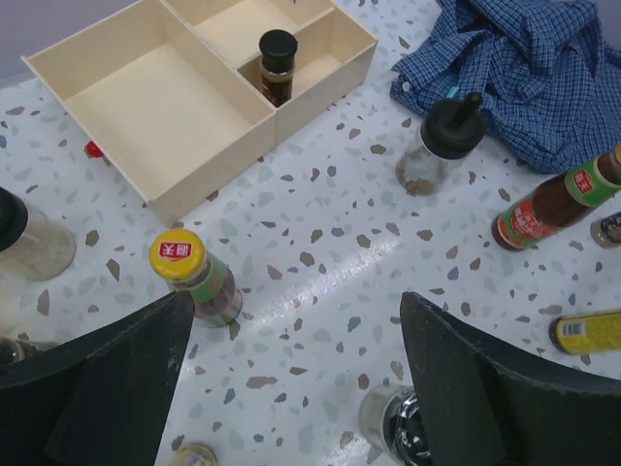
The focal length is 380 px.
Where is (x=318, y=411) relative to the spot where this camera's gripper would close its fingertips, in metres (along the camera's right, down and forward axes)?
(0.010, 0.153, 0.235)

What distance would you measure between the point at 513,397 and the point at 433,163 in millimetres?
374

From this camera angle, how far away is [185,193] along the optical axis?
401 millimetres

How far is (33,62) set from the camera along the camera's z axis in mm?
406

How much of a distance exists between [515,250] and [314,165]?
0.271 metres

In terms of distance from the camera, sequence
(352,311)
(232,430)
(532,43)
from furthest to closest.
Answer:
(532,43)
(352,311)
(232,430)

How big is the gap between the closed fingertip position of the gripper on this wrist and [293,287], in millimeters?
277

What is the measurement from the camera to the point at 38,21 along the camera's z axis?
460 mm

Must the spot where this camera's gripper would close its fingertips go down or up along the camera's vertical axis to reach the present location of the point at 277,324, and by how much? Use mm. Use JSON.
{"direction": "down", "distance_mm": 71}

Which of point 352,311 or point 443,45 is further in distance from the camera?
point 443,45

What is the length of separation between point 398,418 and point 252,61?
0.394 meters

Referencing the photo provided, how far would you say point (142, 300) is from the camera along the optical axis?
0.401 m

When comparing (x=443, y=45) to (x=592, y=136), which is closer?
(x=443, y=45)

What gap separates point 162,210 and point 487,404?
37.6 cm

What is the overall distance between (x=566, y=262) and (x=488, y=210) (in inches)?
4.51

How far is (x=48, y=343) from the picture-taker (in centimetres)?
36.8

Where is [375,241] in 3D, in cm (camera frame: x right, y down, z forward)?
(7.1, 0.6, 45.2)

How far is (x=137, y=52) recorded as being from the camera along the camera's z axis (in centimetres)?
49.1

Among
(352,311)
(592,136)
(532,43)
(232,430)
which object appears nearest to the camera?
(232,430)

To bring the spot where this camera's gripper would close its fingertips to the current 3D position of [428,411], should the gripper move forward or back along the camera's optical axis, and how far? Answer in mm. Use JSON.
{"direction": "back", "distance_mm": 36}

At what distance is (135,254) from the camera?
41.7 cm

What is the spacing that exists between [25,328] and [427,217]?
457mm

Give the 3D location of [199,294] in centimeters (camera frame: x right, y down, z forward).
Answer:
(-8.4, 4.2, 27.0)

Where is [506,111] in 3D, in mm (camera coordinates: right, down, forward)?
(262, -172, 515)

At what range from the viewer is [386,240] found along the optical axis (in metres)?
0.454

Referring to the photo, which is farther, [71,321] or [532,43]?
[532,43]

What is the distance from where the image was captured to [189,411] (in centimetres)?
37.0
